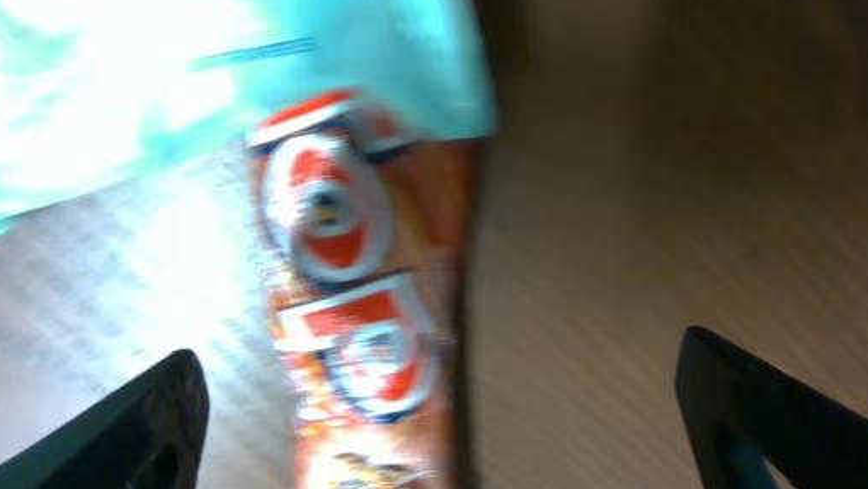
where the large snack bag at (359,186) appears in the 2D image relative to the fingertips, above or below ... above
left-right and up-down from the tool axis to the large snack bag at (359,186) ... 1.4 cm left, then 2.3 cm up
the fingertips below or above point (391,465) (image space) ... above
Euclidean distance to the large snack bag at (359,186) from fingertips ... 4.3 cm
